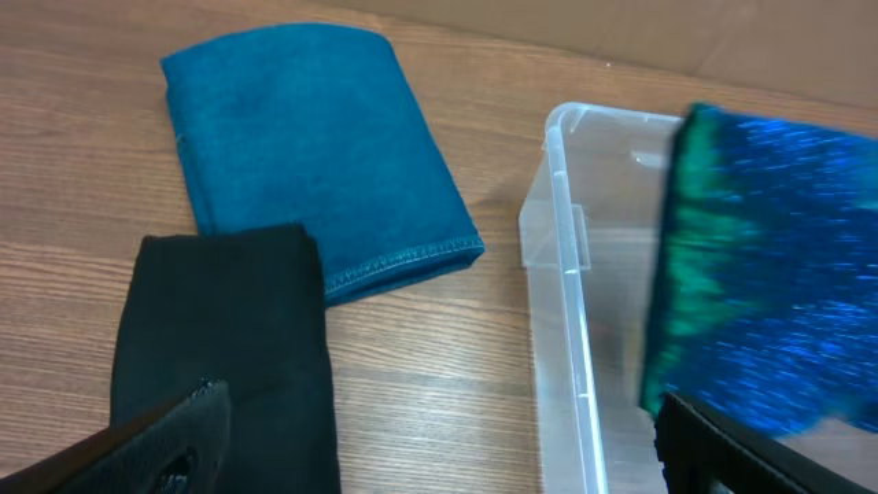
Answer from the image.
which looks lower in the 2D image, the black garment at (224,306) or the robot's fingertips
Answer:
The robot's fingertips.
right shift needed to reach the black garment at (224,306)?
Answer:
No.
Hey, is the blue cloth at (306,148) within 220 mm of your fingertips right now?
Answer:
No.
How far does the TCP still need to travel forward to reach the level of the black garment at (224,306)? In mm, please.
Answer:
About 192 mm.
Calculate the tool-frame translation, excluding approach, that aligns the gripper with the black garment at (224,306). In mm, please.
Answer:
Left 153 mm and down 103 mm.
